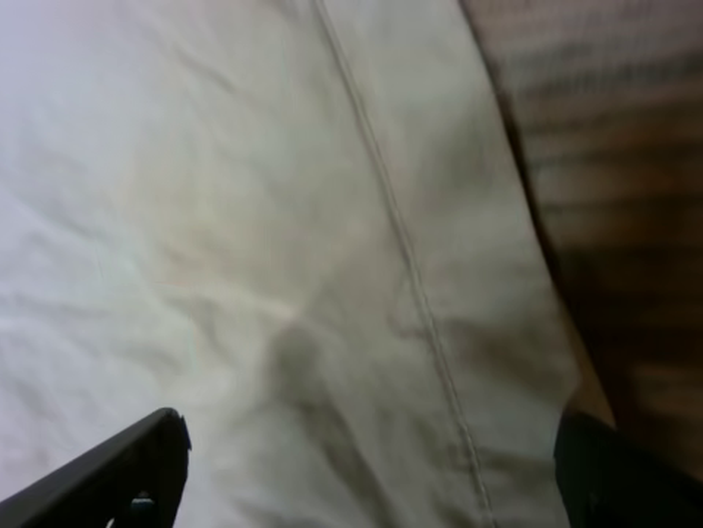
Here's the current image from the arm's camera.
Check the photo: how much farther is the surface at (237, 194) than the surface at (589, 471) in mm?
60 millimetres
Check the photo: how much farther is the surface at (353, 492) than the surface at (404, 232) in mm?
28 millimetres
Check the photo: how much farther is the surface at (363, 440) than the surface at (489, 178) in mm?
33 millimetres
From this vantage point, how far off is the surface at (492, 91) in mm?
105 millimetres
